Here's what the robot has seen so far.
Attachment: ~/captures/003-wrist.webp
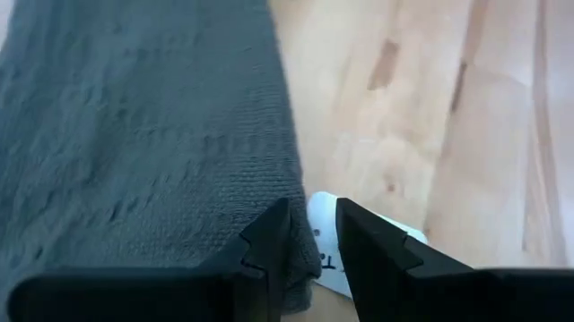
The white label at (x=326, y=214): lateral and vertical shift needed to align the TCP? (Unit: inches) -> Right: 0.2 inches, down: 0.2 inches
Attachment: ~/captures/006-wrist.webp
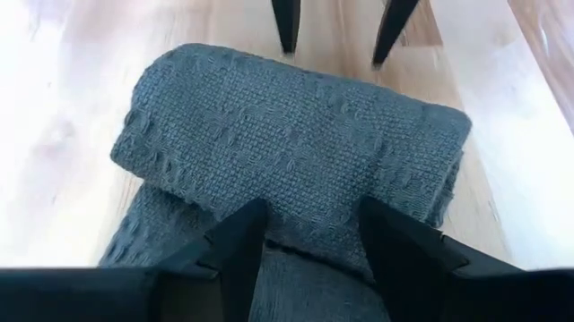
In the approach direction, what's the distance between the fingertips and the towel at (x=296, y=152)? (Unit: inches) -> 0.3 inches
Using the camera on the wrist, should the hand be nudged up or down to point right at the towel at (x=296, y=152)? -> Up
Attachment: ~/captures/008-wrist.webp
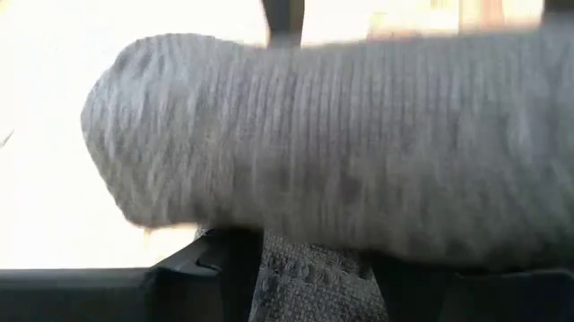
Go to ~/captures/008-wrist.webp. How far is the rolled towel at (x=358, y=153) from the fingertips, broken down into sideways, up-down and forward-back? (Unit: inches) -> Right: 0.2 inches, up: 1.5 inches, back: 1.6 inches
